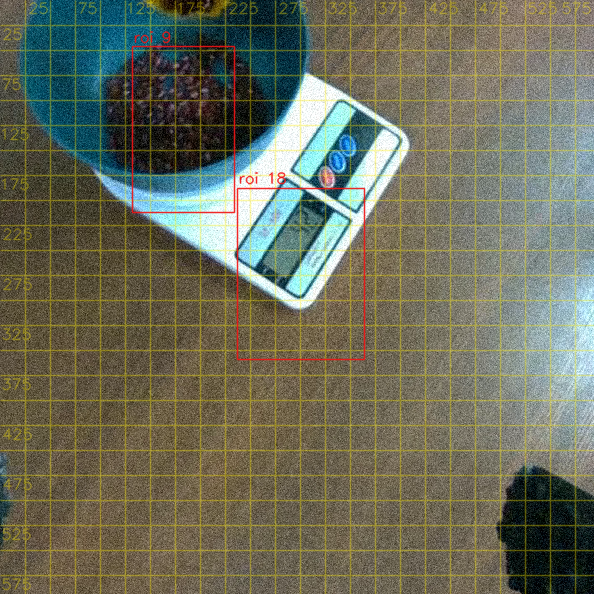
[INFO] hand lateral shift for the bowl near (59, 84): left: 12.9 centimeters
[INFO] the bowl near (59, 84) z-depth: 33.8 centimeters
